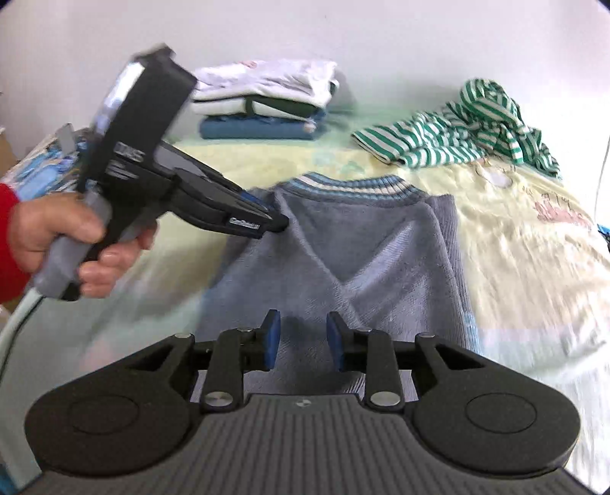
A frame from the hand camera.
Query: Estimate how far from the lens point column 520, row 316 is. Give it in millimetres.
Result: 196 mm
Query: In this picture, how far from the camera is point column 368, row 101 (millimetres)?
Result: 561 mm
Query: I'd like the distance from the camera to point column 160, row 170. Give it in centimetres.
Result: 13.8 cm
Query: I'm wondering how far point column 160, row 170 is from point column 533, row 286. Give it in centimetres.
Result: 33.1 cm
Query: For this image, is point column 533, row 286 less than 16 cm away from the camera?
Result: No
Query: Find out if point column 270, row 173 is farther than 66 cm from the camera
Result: No
